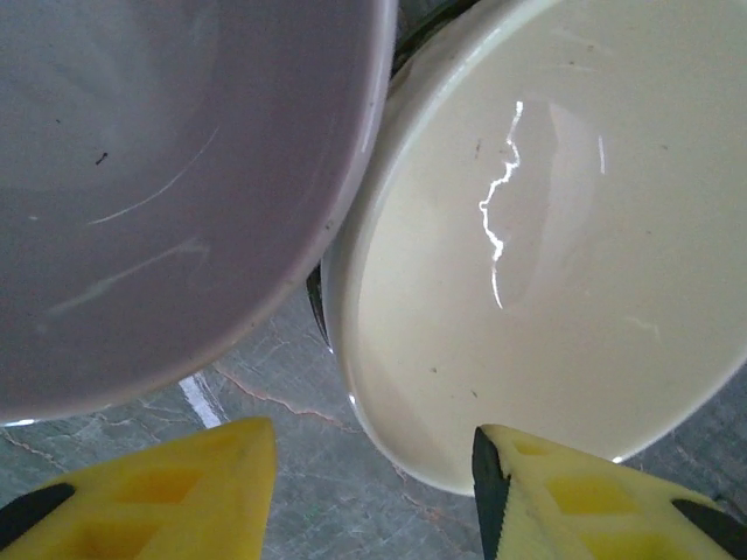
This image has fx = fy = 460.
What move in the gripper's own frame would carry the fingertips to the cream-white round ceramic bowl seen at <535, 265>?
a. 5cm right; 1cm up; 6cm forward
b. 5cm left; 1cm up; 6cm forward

a

